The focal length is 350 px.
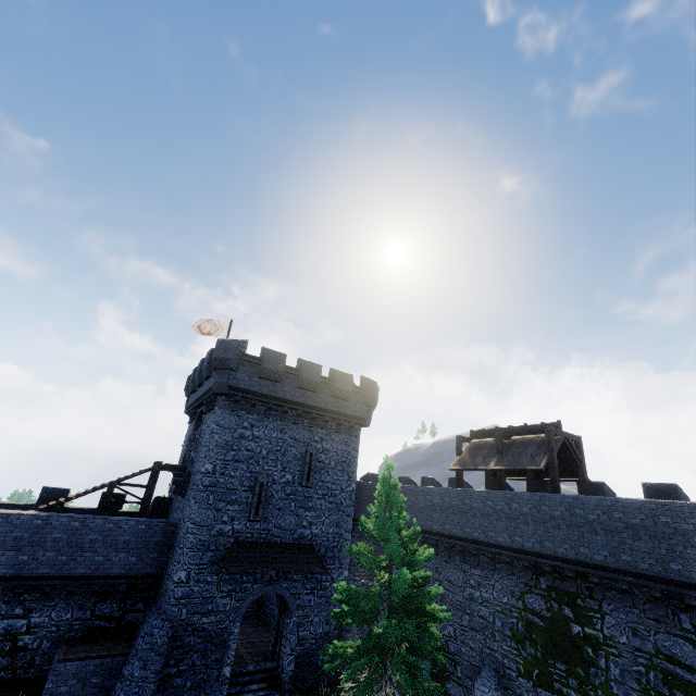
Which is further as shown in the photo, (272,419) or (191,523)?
(272,419)

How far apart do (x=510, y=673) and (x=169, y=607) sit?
52.8ft

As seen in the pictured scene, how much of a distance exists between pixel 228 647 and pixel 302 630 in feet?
13.2

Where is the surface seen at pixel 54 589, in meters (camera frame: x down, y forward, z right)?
(11.70, 16.83, -14.17)

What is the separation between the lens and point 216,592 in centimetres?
1730

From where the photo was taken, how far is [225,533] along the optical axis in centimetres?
1822

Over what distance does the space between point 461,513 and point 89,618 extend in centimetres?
1990

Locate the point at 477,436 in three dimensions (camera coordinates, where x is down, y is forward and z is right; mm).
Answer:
(5921, 23250, 8682)

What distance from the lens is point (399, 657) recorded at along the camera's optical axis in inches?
468

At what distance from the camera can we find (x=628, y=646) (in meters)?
13.0

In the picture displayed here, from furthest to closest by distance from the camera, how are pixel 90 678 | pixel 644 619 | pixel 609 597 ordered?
pixel 90 678
pixel 609 597
pixel 644 619

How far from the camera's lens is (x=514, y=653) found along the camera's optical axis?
52.9ft

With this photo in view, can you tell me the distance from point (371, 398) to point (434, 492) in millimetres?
7231

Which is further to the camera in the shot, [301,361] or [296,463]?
[301,361]

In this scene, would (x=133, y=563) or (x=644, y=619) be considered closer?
(x=644, y=619)

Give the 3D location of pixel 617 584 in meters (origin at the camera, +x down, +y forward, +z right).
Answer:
(9.38, 13.80, 10.67)

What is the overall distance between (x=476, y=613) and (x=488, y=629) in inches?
32.6

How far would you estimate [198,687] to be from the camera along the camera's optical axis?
15.6 metres

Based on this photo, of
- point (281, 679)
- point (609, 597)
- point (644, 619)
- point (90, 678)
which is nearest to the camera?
point (644, 619)

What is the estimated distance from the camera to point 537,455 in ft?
59.7

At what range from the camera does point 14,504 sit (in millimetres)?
19344

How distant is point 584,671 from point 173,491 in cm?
2335

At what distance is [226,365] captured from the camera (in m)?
20.0
